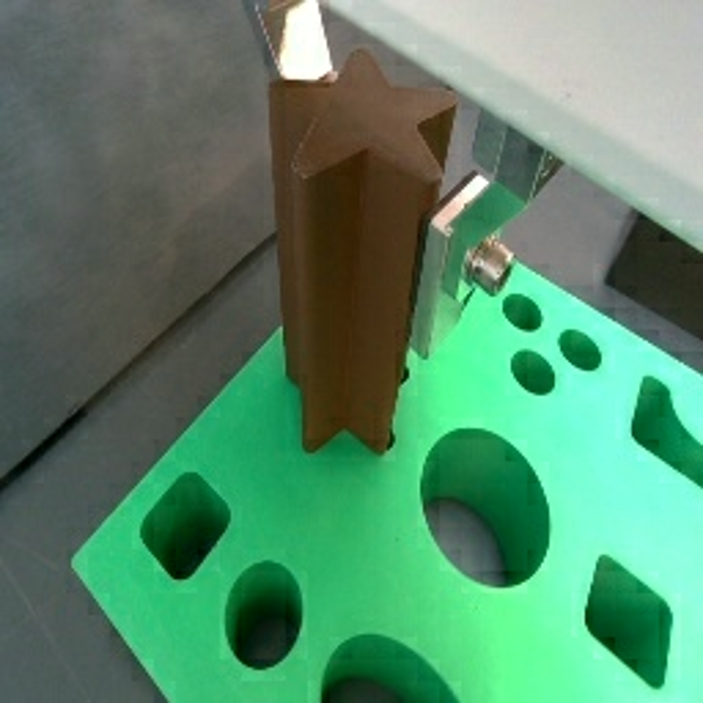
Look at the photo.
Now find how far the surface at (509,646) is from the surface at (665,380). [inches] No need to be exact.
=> about 6 in
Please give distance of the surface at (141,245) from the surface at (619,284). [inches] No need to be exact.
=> about 13 in
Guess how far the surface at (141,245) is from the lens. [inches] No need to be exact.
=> about 10 in
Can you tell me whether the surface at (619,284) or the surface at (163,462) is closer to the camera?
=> the surface at (163,462)
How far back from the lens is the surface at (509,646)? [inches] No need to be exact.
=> about 6 in
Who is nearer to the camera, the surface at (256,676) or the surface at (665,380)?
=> the surface at (256,676)
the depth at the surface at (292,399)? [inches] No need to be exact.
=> about 8 in
